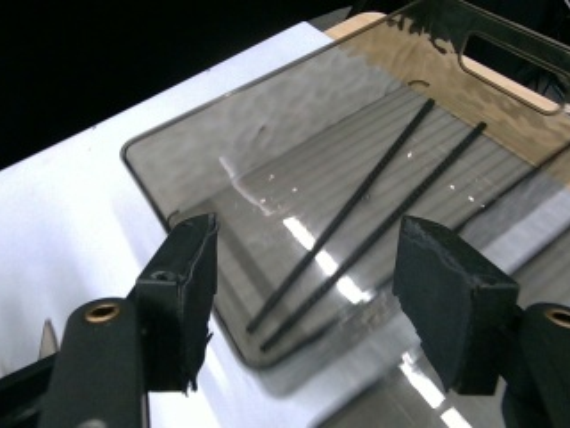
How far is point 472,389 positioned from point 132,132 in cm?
34.0

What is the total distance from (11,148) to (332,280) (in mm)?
360

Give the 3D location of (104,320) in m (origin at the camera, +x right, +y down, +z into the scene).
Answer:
(-0.030, 0.018, 0.063)

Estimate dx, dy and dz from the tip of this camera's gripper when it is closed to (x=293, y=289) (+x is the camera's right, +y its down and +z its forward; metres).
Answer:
(0.001, 0.042, 0.134)

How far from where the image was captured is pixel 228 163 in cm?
28.4

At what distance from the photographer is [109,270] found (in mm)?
268

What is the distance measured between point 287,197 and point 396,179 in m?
0.081

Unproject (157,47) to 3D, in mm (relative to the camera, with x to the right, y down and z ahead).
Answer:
(-145, -189, 432)

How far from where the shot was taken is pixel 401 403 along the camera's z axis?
0.205 metres

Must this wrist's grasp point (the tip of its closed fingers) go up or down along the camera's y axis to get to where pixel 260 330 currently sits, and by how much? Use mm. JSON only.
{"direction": "down", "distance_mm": 64}

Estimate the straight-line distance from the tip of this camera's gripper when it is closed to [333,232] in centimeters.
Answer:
15.8

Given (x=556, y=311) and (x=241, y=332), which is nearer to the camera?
(x=556, y=311)

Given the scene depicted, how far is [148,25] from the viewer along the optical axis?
0.415 meters

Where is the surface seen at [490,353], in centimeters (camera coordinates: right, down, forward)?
(3.8, 2.6, 7.3)

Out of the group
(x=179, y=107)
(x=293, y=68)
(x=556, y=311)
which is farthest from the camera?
(x=179, y=107)

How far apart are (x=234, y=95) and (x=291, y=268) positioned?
0.117 metres

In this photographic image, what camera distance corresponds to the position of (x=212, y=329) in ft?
0.781

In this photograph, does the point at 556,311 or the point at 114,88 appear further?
the point at 114,88

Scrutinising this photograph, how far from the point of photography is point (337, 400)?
0.208 metres

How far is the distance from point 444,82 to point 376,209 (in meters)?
0.140

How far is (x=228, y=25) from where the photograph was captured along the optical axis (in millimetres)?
474

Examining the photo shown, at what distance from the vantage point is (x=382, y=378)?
0.212 meters

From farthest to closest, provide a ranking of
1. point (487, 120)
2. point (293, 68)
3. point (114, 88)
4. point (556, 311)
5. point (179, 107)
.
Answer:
point (114, 88), point (179, 107), point (487, 120), point (293, 68), point (556, 311)

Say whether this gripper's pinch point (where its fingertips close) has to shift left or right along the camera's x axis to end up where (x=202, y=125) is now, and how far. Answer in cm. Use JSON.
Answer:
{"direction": "left", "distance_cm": 5.8}

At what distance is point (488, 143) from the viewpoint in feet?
0.984

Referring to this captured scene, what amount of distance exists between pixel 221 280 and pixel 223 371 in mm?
57

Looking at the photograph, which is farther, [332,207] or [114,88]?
[114,88]
